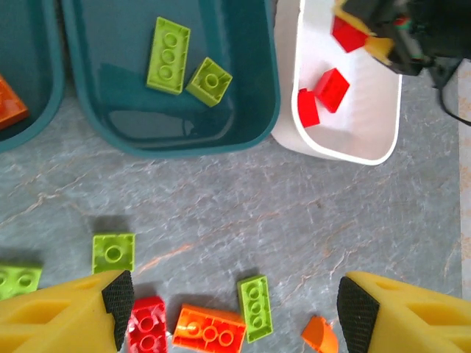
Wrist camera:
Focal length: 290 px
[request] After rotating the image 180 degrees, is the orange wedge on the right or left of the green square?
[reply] left
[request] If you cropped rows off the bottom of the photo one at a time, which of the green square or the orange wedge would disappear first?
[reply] the orange wedge
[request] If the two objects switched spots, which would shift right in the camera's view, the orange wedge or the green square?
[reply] the green square
